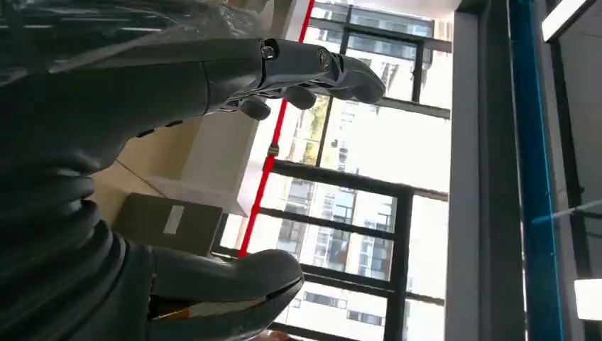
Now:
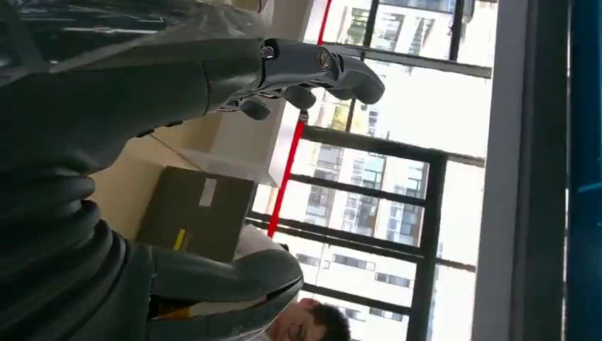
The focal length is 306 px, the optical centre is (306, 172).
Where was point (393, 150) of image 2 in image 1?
[363, 185]
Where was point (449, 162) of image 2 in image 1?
[415, 196]
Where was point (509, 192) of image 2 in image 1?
[472, 225]
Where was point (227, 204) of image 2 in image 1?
[194, 232]
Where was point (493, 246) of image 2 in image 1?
[460, 279]
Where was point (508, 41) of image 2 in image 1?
[463, 87]
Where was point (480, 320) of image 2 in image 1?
out of view
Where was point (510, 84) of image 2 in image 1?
[467, 125]
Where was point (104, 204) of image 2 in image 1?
hidden
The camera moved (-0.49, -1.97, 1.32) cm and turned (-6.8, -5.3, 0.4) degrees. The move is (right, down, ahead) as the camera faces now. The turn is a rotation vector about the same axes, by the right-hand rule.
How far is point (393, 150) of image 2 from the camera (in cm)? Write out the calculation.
Match in image 1: (363, 185)
Lens distortion: small
Without the rotation = (363, 185) rotated by (6.8, 5.3, -0.4) degrees = (393, 148)
Parallax in y = 148 - 150 = -2 px, too small to triangulate
Estimated depth ≈ 299.4 cm
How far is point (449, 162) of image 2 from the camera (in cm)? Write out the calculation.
Match in image 1: (415, 196)
Lens distortion: small
Without the rotation = (415, 196) rotated by (6.8, 5.3, -0.4) degrees = (448, 159)
Parallax in y = 159 - 162 = -3 px, too small to triangulate
Estimated depth ≈ 291.2 cm
